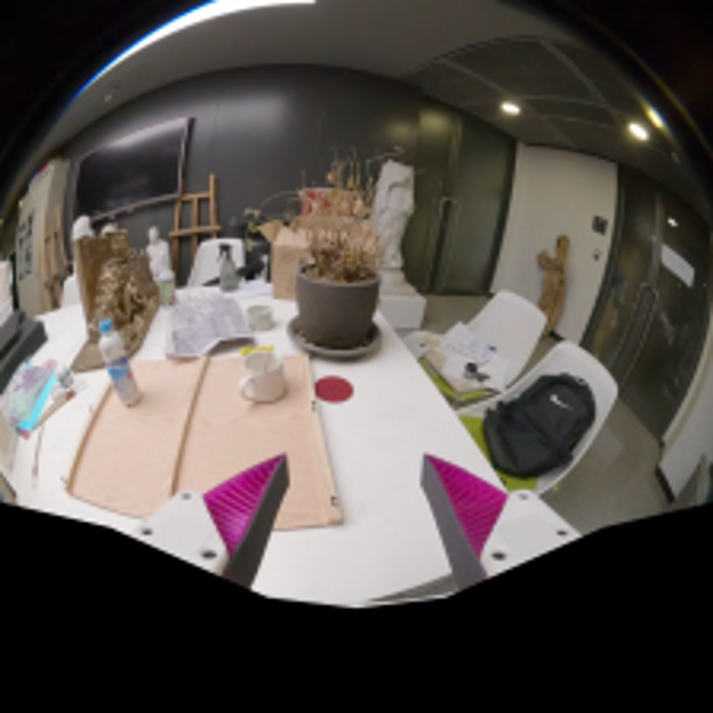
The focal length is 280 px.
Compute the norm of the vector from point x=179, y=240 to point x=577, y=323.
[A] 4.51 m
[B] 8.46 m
A
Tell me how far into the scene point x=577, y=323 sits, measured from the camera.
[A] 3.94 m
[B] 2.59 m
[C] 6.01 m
B
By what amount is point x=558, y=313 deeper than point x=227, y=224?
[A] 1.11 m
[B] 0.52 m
B
